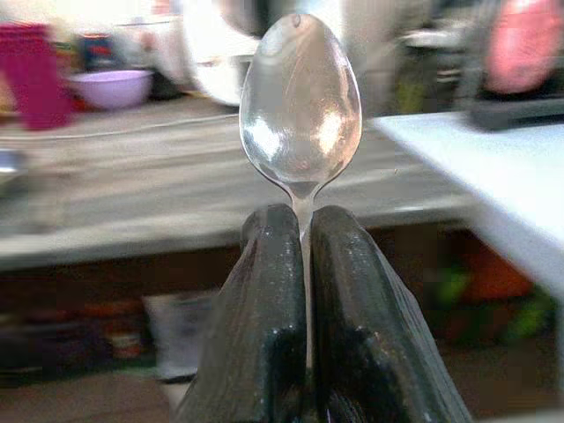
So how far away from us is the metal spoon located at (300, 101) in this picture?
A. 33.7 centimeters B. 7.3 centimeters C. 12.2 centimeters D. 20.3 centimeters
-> C
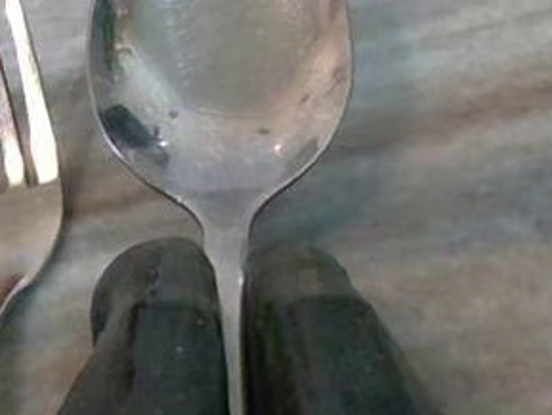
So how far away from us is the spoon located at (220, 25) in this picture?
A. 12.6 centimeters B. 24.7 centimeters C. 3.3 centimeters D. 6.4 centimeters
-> A
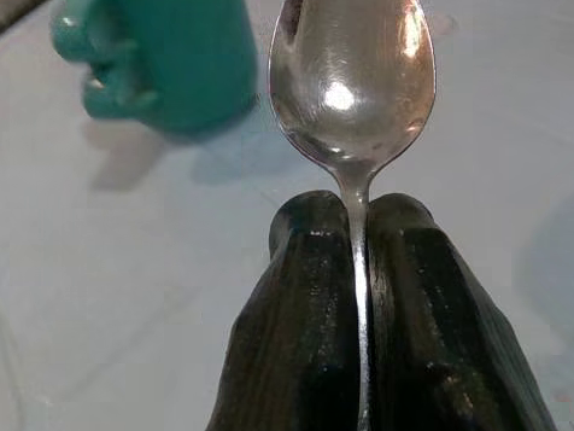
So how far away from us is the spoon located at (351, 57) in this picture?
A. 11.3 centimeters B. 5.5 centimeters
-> A
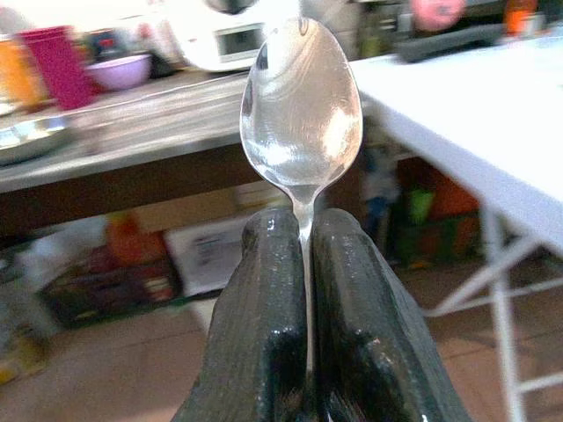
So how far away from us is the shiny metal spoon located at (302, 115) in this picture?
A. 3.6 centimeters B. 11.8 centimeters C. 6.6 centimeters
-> B
